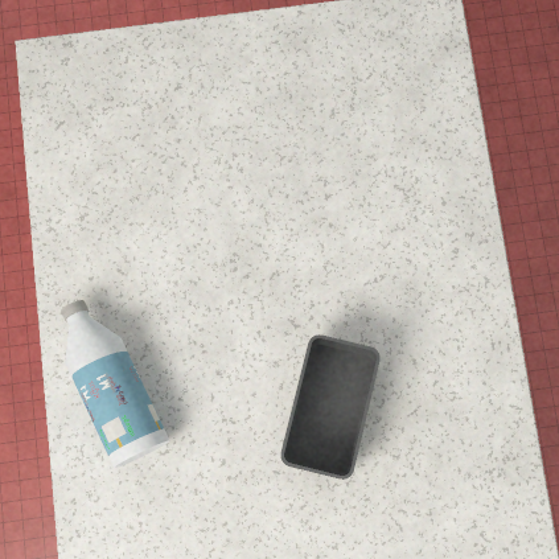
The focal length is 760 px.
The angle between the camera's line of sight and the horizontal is 78 degrees.
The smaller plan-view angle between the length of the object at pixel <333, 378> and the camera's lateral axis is 76 degrees.
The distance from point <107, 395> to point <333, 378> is 10.5 inches.
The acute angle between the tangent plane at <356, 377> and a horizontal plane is 0 degrees.
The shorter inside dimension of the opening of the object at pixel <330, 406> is 3.0 inches.
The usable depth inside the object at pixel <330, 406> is 2.6 inches.
